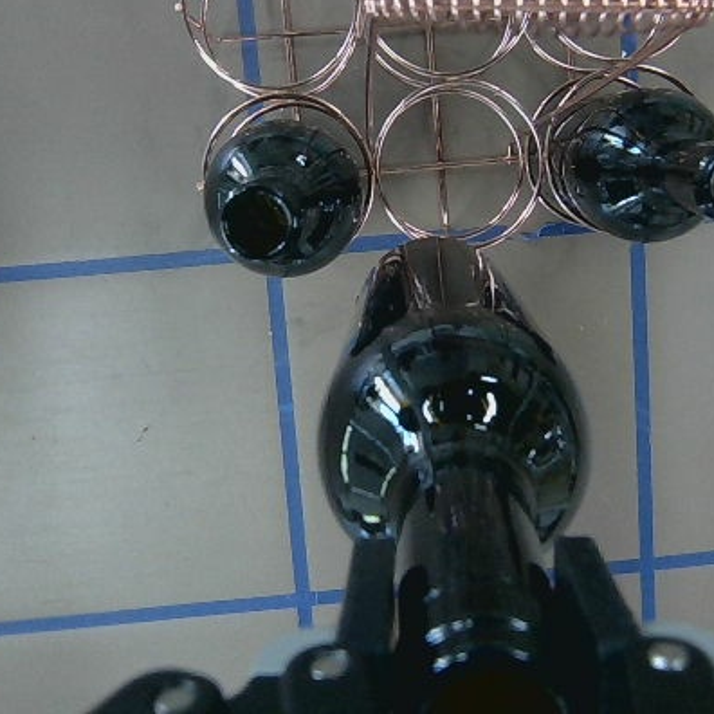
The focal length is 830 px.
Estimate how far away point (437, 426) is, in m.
0.20
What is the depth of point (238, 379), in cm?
55.0
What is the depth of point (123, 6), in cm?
51.4
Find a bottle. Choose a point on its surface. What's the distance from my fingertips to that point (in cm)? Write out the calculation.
Where the fingertips would meet: at (474, 589), depth: about 16.0 cm
Bottle: at (646, 164), depth: about 35.7 cm
Forward = object depth - fingertip depth = 35.7 - 16.0 = 19.7 cm
Right of the fingertips: about 8.7 cm
Down from the fingertips: about -10.8 cm
Total distance = sqrt(forward^2 + right^2 + down^2) = sqrt(19.7^2 + 8.7^2 + (-10.8)^2) = 24.1 cm
